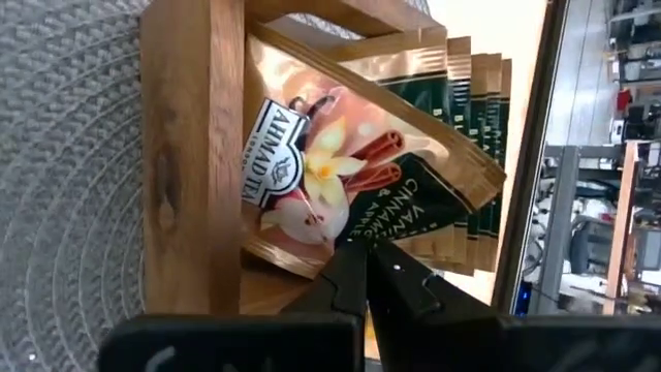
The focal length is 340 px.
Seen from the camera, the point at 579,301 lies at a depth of 1.784 meters.
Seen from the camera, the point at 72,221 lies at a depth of 0.089 meters.
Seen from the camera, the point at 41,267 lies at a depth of 0.084 meters.
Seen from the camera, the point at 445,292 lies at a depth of 0.068 meters.
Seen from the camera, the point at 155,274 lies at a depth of 0.098 meters.
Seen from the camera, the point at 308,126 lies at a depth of 0.103 meters.
